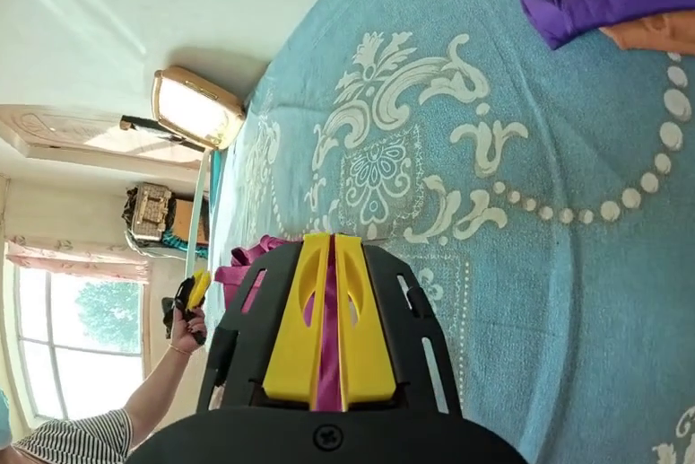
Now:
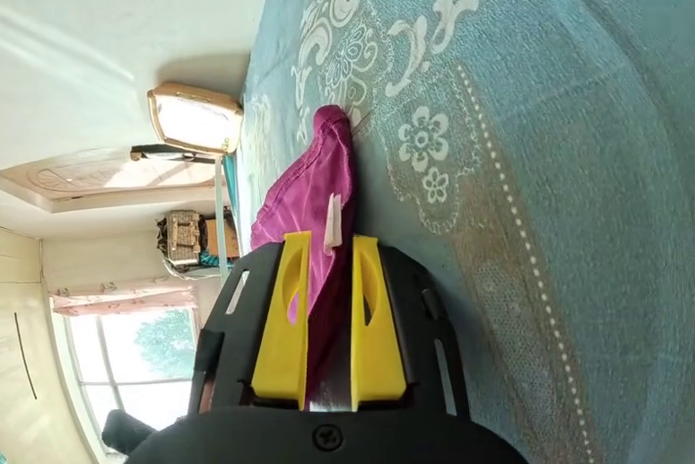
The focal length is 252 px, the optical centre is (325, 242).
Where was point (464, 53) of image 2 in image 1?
[475, 256]
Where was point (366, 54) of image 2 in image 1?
[397, 181]
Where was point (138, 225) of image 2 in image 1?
[107, 188]
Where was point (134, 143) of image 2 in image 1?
[127, 112]
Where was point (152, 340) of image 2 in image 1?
[93, 303]
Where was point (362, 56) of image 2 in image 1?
[393, 180]
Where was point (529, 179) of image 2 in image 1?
[476, 362]
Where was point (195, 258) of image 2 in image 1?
[157, 236]
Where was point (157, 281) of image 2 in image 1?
[114, 249]
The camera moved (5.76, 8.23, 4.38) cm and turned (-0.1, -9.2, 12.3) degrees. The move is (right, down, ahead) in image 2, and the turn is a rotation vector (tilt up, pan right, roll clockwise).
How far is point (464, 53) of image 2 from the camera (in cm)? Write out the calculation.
Same point in image 1: (475, 256)
Lens distortion: too large to triangulate
Depth ≈ 9.8 cm
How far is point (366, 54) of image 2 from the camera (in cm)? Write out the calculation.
Same point in image 1: (397, 181)
Lens distortion: too large to triangulate
Depth ≈ 17.7 cm
